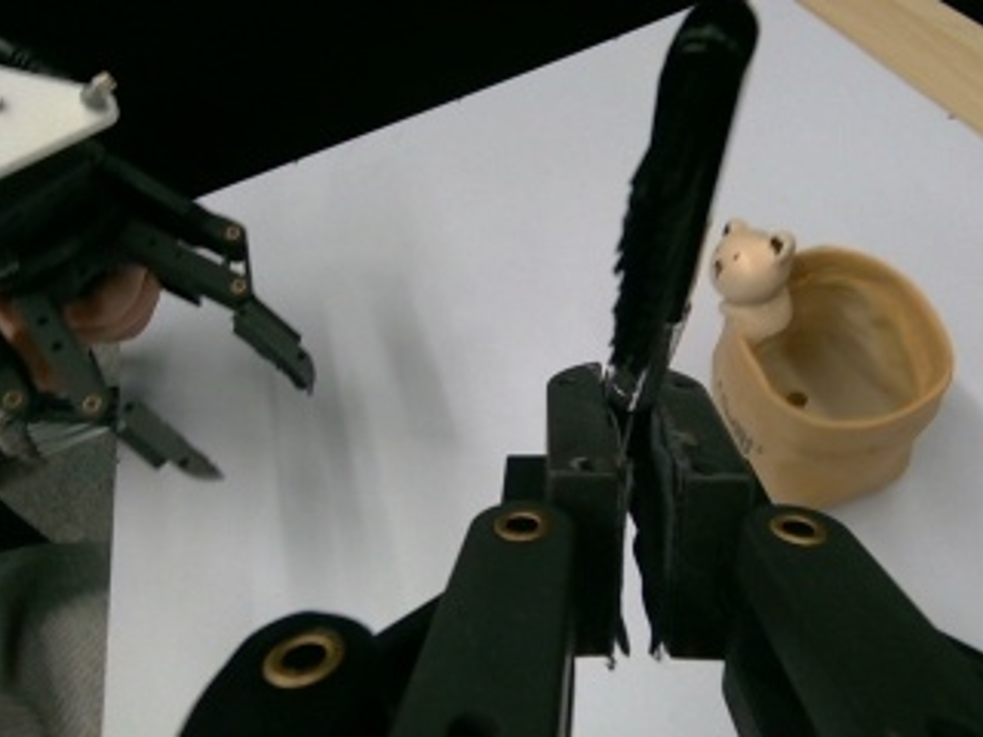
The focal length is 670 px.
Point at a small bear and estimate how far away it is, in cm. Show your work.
Position in the image: (754, 253)
Opposite edges: (750, 339), (755, 228)
Apparent size = √((755 - 750)² + (339 - 228)²) = 111 px
Real size ≈ 3.7 cm
Depth = focal length · real size / apparent size = 670 · 3.7 / 111 = 22.3 cm
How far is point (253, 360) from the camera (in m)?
0.381
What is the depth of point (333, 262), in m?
0.414
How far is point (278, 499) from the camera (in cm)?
32.5
